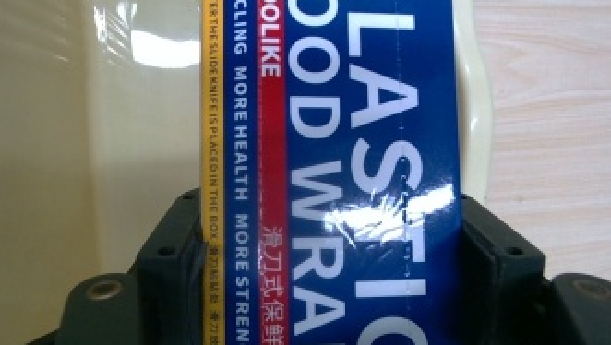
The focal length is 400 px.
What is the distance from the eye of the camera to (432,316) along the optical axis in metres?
0.082

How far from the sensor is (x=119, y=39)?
229mm

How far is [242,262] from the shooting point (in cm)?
8.0

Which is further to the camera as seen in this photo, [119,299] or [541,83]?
[541,83]

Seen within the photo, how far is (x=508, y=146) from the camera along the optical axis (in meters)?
0.308

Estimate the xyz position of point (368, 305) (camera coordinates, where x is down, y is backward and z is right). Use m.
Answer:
(0.027, -0.081, 0.013)

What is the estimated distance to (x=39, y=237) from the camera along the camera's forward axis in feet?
0.525

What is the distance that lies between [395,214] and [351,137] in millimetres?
18

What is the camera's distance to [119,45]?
0.229 metres

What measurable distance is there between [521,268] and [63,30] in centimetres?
22.2

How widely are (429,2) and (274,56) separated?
36mm

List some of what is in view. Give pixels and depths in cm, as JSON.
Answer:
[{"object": "box", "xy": [351, 154], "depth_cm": 8.4}]

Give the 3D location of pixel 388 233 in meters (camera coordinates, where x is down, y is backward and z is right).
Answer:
(0.013, -0.083, 0.017)

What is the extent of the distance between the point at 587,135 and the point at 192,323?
352 millimetres

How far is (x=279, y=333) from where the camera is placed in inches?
3.08

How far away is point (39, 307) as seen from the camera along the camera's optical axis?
0.155 meters

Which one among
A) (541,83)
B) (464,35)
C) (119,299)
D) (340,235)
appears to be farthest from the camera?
(541,83)

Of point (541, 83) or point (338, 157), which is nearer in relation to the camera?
point (338, 157)
